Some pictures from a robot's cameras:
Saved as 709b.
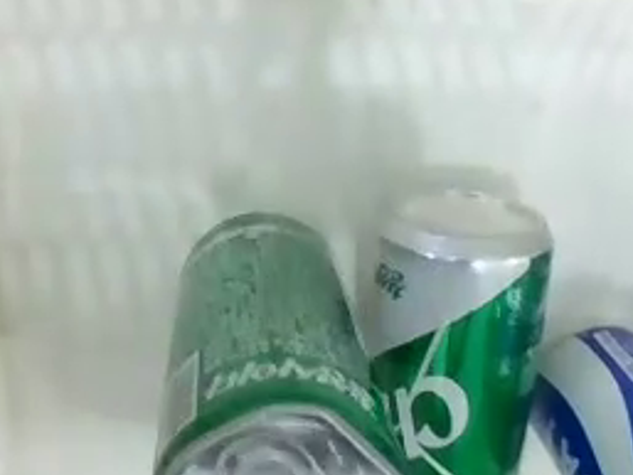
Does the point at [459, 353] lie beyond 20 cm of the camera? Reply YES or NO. YES.
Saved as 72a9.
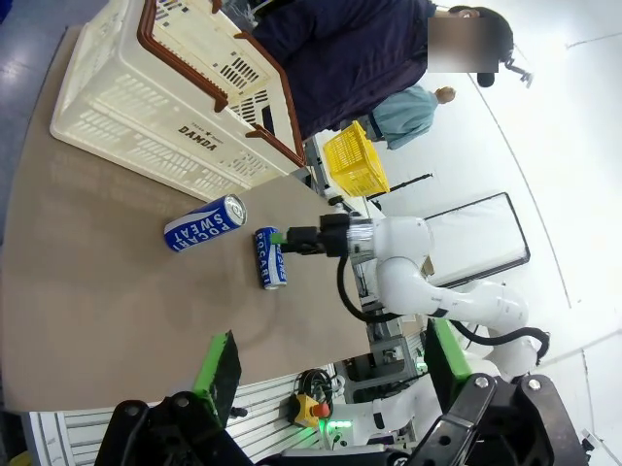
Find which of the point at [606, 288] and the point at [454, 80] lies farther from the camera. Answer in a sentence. From the camera's viewpoint, the farther of the point at [606, 288] and the point at [454, 80] is the point at [454, 80].
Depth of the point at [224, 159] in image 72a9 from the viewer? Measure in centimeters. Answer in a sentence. The point at [224, 159] in image 72a9 is at a depth of 54.1 cm.
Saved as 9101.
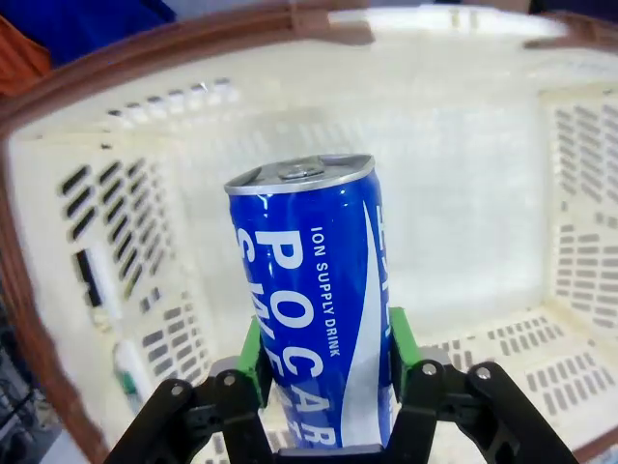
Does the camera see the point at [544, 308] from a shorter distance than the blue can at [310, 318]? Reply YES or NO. NO.
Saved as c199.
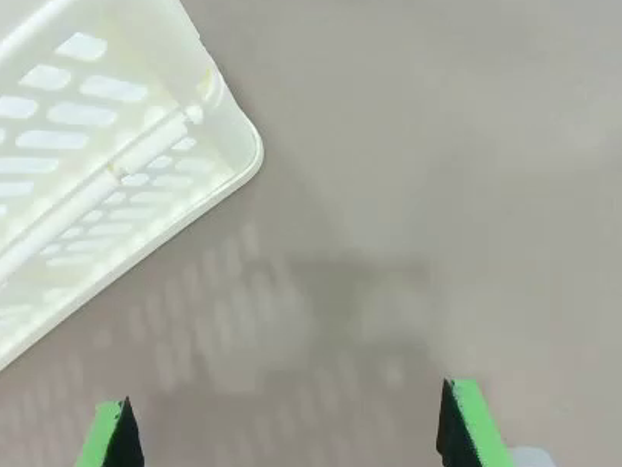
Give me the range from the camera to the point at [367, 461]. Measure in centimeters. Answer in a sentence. As far as I can tell, the point at [367, 461] is 23.6 cm from the camera.
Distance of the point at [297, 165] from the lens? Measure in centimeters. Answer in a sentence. Relative to the camera, the point at [297, 165] sits at a depth of 25.8 cm.
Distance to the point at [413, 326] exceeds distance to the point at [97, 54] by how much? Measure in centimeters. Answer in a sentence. Taking the point at [97, 54] as the reference, the point at [413, 326] is farther away by 13.3 cm.
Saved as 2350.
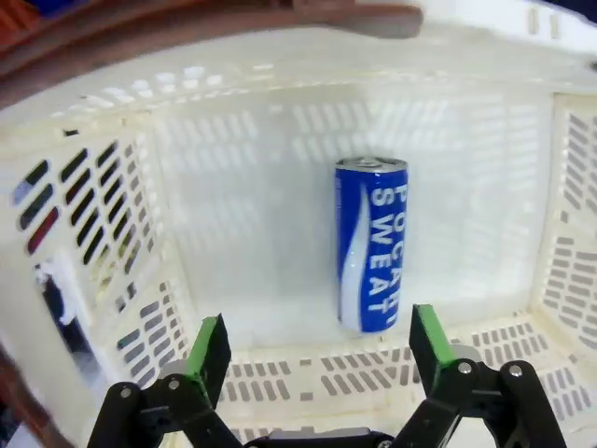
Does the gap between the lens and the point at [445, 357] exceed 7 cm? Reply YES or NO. YES.
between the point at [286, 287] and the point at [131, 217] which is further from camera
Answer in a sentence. Given the point at [286, 287] and the point at [131, 217], the farther one from the lens is the point at [286, 287].
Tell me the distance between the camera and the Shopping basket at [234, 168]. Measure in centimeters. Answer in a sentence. In camera coordinates, the Shopping basket at [234, 168] has a depth of 26.0 cm.
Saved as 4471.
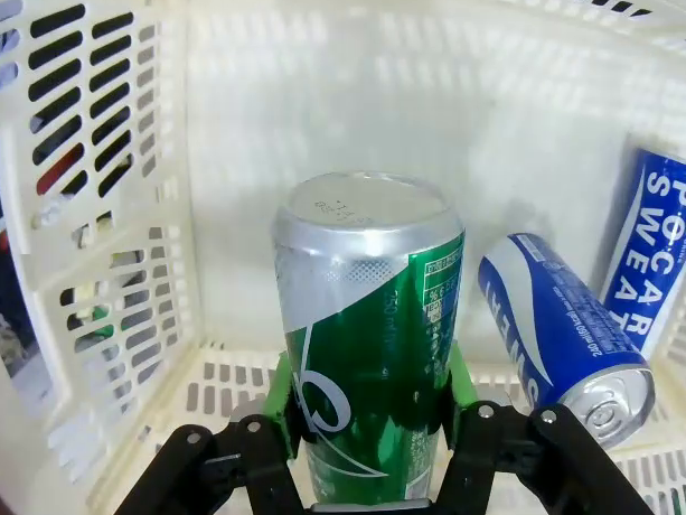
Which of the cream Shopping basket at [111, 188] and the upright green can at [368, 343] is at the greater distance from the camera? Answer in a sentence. When the cream Shopping basket at [111, 188] and the upright green can at [368, 343] are compared by camera distance, the farther is the cream Shopping basket.
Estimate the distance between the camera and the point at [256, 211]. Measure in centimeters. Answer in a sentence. Seen from the camera, the point at [256, 211] lies at a depth of 24.2 cm.
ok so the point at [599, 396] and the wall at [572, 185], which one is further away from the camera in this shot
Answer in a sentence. Measured from the camera, the farther of the point at [599, 396] and the wall at [572, 185] is the wall at [572, 185].
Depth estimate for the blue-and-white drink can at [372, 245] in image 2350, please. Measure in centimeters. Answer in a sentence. The blue-and-white drink can at [372, 245] in image 2350 has a depth from the camera of 23.7 cm.
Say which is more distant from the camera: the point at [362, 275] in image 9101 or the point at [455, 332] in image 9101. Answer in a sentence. Out of the point at [362, 275] in image 9101 and the point at [455, 332] in image 9101, the one further from the camera is the point at [455, 332] in image 9101.
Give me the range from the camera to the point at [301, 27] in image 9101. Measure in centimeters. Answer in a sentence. From where the picture was taken, the point at [301, 27] in image 9101 is about 8.9 cm away.
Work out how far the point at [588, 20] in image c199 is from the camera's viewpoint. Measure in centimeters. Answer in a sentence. The point at [588, 20] in image c199 lies at roughly 26.2 cm from the camera.
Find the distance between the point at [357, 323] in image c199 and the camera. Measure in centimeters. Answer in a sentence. The z-distance from the camera to the point at [357, 323] in image c199 is 24.6 cm.
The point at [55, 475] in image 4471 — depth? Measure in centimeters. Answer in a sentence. Seen from the camera, the point at [55, 475] in image 4471 lies at a depth of 11.9 cm.
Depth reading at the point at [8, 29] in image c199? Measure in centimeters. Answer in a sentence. The distance from the camera to the point at [8, 29] in image c199 is 8.5 cm.
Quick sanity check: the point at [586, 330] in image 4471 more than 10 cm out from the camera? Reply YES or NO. YES.
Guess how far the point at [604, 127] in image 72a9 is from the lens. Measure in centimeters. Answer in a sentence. The estimated depth of the point at [604, 127] in image 72a9 from the camera is 343.6 cm.
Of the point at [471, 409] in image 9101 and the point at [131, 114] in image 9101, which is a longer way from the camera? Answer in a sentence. Of the point at [471, 409] in image 9101 and the point at [131, 114] in image 9101, the more remote from the camera is the point at [131, 114] in image 9101.
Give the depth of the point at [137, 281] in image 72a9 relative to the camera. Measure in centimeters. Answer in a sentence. The distance between the lens and the point at [137, 281] in image 72a9 is 45.8 cm.
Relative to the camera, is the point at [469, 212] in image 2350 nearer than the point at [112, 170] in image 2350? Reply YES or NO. NO.
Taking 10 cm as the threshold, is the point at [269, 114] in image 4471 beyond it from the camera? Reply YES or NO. YES.
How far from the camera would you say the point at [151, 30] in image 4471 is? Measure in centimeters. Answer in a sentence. In camera coordinates, the point at [151, 30] in image 4471 has a depth of 17.2 cm.
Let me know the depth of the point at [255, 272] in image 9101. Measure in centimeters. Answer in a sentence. The distance from the camera to the point at [255, 272] in image 9101 is 10.9 cm.
